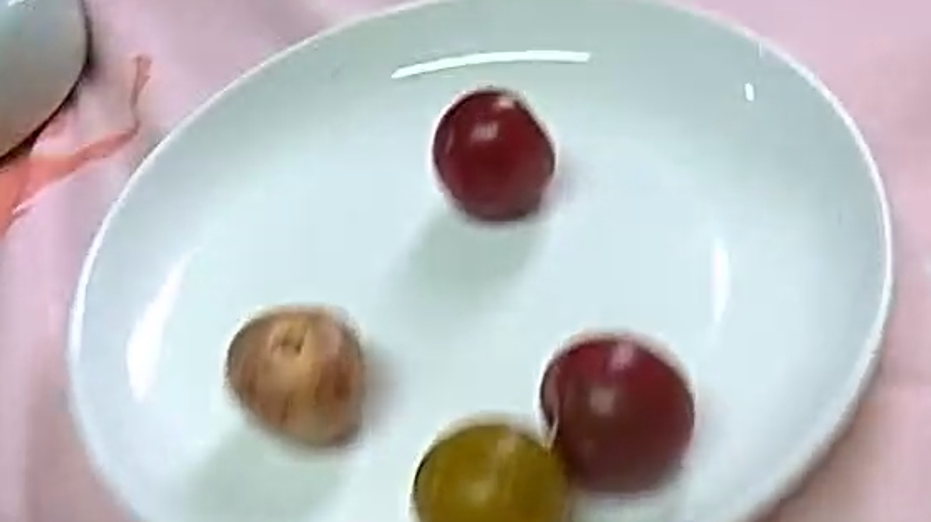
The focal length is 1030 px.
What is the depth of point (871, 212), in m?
0.267
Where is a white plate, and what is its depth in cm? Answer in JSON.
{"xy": [711, 217], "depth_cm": 31.5}
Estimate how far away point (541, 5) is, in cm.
36.7
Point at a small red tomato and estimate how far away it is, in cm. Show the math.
Location: (498, 163)
Opposite edges: (454, 105), (532, 209)
Span in pixels = √((532 - 454)² + (209 - 105)²) = 130 px
Real span ≈ 4.2 cm
Distance = focal length × real span / span in pixels = 1030 × 4.2 / 130 = 33.3 cm
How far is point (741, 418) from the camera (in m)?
0.268
